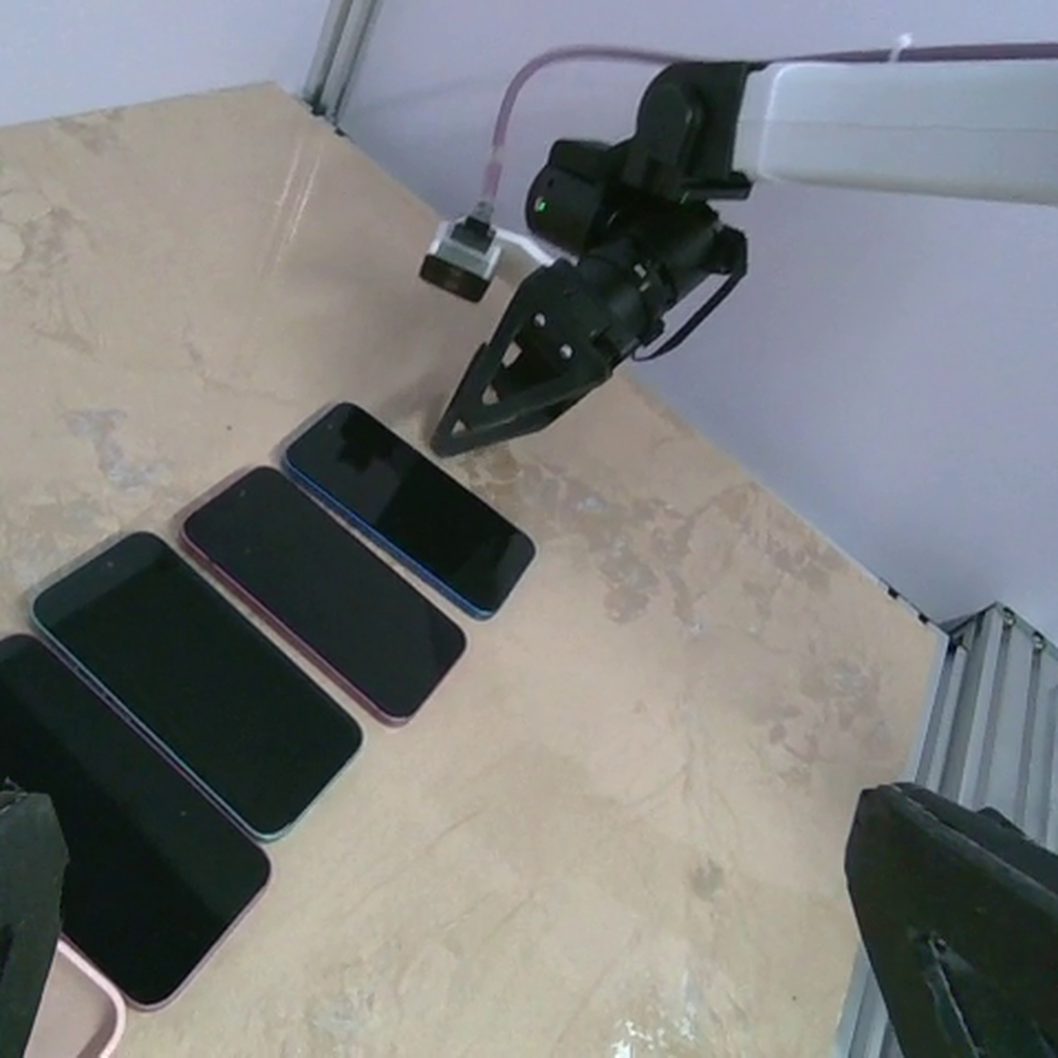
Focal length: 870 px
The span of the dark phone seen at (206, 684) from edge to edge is seven centimetres.
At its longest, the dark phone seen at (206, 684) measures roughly fourteen centimetres.
